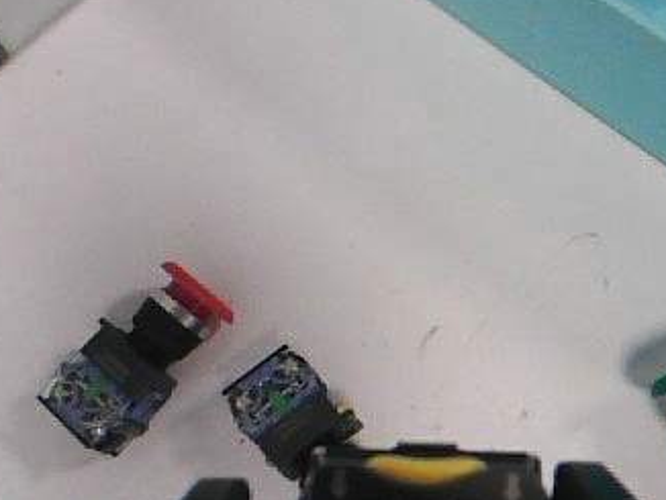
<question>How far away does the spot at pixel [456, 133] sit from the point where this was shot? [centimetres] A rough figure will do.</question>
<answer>Close to 45 centimetres.</answer>
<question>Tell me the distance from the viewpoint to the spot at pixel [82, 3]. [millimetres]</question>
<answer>493 millimetres.</answer>
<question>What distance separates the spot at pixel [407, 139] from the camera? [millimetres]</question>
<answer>I'd estimate 448 millimetres.</answer>
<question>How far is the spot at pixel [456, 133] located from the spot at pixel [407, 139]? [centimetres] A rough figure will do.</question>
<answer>Roughly 2 centimetres in a straight line.</answer>
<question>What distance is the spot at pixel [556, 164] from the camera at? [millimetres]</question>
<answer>The spot at pixel [556, 164] sits about 433 millimetres away.</answer>
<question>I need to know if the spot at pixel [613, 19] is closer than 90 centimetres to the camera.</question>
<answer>Yes.</answer>
